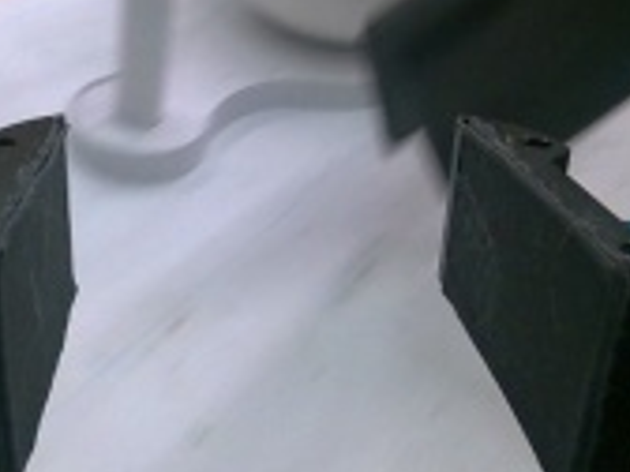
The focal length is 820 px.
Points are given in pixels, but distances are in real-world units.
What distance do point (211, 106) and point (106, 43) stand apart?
83 millimetres

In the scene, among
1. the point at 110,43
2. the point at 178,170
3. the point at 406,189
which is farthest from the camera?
the point at 110,43

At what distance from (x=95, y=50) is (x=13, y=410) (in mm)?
327

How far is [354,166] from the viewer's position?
35.3cm

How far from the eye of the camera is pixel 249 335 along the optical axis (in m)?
0.273

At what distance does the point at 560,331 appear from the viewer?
0.087m

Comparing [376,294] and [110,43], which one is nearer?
[376,294]

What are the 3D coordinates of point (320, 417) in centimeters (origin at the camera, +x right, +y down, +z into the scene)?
(0.1, 5.5, 25.5)

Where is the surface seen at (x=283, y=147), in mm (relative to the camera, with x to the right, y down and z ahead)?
(-15, -38, 351)

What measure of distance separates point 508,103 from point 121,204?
14.8 centimetres

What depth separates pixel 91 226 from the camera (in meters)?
0.292

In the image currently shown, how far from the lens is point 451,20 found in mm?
213

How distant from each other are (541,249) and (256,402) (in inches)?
6.95

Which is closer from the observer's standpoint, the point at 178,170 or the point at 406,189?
the point at 178,170

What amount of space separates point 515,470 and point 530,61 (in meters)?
0.121

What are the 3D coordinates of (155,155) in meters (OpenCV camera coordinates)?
(-0.062, -0.031, 0.310)

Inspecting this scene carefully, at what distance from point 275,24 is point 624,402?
0.344 m

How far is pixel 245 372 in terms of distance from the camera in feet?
0.855

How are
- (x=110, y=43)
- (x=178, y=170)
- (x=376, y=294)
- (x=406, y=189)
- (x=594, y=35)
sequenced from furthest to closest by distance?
(x=110, y=43) > (x=406, y=189) > (x=178, y=170) > (x=376, y=294) > (x=594, y=35)

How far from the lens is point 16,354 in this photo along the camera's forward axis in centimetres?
7.8

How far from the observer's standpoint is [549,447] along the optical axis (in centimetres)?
8.9

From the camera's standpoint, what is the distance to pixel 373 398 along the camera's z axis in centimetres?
26.5

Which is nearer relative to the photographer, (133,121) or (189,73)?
(133,121)
